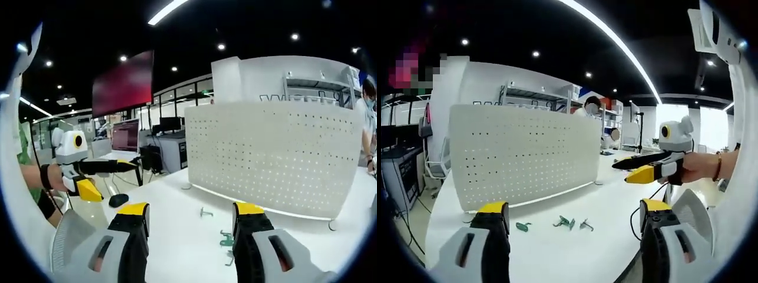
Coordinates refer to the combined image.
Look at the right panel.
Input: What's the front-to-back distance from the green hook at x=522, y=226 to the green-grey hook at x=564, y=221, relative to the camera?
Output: ~61 millimeters
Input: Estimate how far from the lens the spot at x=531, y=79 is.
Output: ~2726 millimeters
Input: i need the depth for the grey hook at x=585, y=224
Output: ~350 millimeters
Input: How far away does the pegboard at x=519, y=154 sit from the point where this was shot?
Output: ~410 millimeters
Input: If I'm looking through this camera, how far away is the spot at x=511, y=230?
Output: ~278 millimeters
